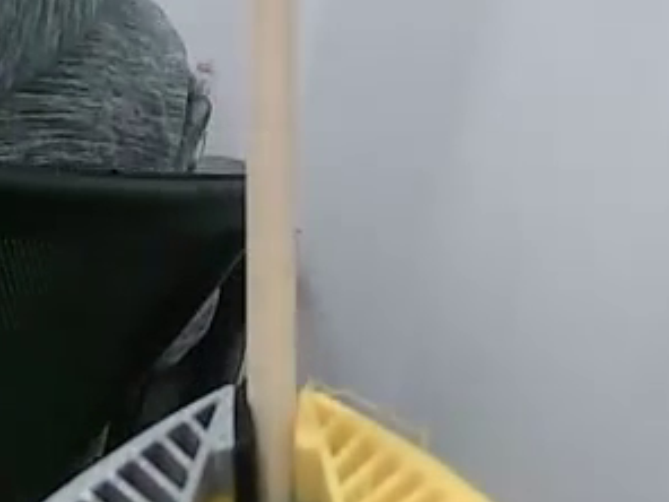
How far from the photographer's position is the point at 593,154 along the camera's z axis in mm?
1206

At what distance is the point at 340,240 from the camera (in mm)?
1668

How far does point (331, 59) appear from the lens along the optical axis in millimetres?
1611

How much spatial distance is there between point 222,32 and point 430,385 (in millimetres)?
650

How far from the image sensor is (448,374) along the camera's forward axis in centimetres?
145.3

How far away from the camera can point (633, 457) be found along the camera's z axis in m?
1.082

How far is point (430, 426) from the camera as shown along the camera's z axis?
1483mm

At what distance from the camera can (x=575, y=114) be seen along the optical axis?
1.246 m

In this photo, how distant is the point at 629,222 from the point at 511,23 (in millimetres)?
404

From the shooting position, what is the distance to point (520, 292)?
131.1cm

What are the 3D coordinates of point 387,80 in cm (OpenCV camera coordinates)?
(8.4, -27.0, 162.0)

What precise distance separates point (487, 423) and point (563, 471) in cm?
17.1

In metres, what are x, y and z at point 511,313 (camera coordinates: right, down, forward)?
(0.227, 0.080, 1.322)

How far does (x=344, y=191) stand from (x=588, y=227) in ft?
1.796

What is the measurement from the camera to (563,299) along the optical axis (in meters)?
1.226

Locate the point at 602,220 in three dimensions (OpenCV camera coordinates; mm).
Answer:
(305, -35, 1173)
